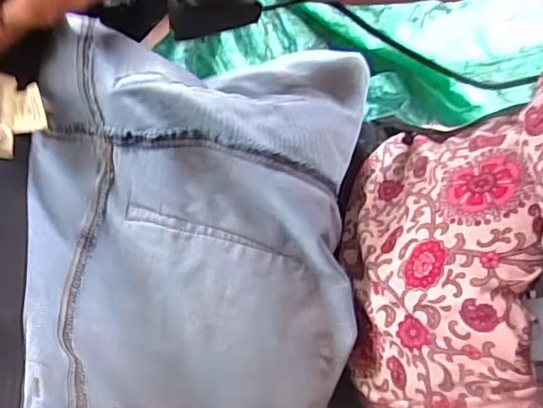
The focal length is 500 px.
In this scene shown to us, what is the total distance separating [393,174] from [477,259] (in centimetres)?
13.5

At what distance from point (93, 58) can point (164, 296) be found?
17.5cm

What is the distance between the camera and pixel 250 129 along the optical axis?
1.169ft

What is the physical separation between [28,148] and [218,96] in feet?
0.46

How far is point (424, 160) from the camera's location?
428mm

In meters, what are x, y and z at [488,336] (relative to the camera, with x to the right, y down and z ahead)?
(0.123, 0.081, 0.324)

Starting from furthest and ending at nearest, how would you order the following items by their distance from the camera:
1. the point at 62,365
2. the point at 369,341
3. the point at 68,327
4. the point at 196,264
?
the point at 369,341
the point at 196,264
the point at 68,327
the point at 62,365

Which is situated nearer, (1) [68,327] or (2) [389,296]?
(1) [68,327]

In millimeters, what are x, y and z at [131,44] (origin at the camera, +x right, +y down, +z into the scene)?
(-106, -116, 386)

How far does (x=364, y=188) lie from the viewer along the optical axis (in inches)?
17.33

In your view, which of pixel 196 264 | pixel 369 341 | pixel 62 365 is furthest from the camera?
pixel 369 341

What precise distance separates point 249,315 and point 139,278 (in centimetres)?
8.3

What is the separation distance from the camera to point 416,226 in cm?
38.0

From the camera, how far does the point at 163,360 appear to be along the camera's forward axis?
334 mm

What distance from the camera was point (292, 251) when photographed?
376mm

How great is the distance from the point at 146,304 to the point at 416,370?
0.18 m

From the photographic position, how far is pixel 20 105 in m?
0.35

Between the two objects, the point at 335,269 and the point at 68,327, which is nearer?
the point at 68,327

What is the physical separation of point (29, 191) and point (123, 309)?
0.360ft

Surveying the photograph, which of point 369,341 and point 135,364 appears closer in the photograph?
point 135,364

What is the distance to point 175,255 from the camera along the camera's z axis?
0.35 metres

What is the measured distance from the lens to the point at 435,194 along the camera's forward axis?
39.3cm

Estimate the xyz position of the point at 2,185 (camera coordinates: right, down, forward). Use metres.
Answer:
(-0.189, -0.015, 0.332)
